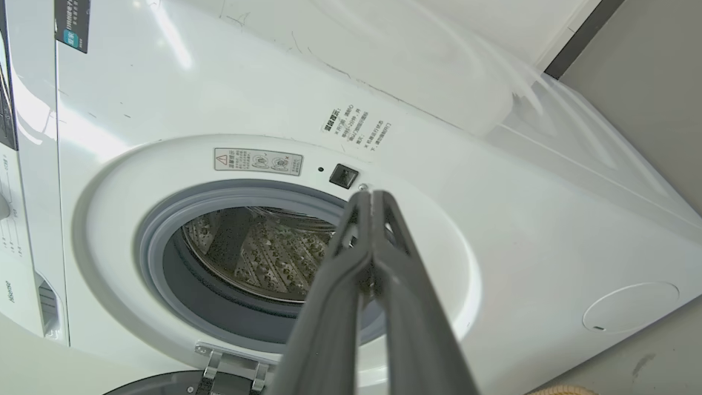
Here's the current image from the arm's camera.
- Of the two, the surface at (250, 144) and the surface at (583, 292), which is closest to the camera?
[A] the surface at (250, 144)
[B] the surface at (583, 292)
- A
- Which would the camera see as farther away: the surface at (657, 123) or the surface at (24, 81)?
[A] the surface at (657, 123)
[B] the surface at (24, 81)
- A
- What depth does the camera see the surface at (467, 201) at?
[A] 684 millimetres
[B] 478 millimetres
[C] 979 millimetres
[D] 334 millimetres
- D
- The surface at (316, 173) from the surface at (24, 81), distance?
[A] 128 millimetres
[B] 244 millimetres
[C] 888 millimetres
[D] 466 millimetres
- B
